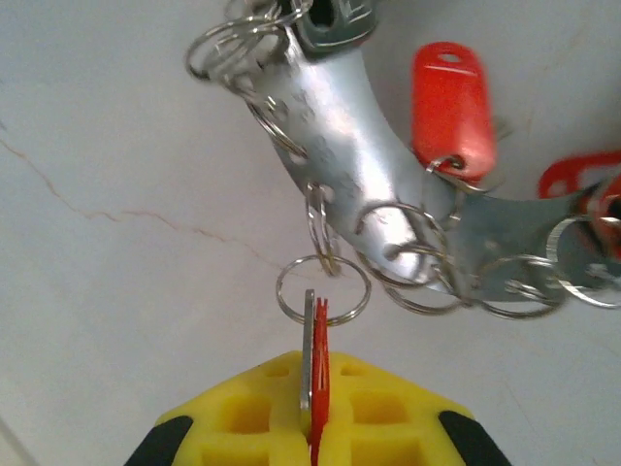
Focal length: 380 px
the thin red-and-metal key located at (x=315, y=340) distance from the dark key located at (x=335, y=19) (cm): 6.6
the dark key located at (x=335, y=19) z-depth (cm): 8.1
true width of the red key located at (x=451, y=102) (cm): 2.0
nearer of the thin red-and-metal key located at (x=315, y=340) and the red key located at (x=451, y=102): thin red-and-metal key
